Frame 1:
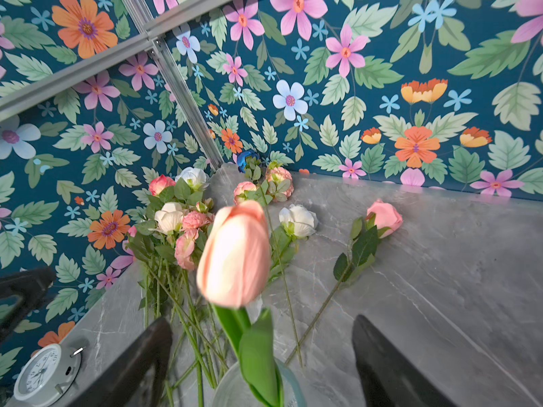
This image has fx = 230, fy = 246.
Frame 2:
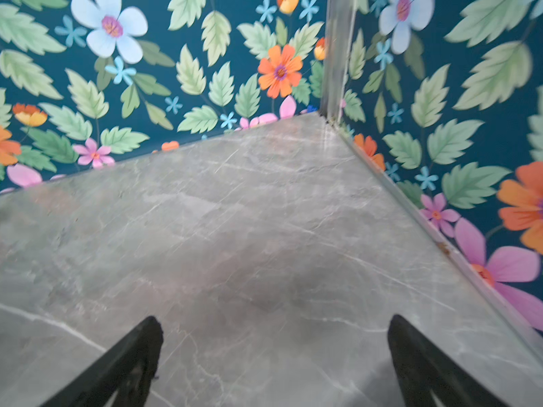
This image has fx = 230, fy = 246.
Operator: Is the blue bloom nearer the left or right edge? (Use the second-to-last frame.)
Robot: Right
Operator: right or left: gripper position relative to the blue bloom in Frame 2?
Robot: Right
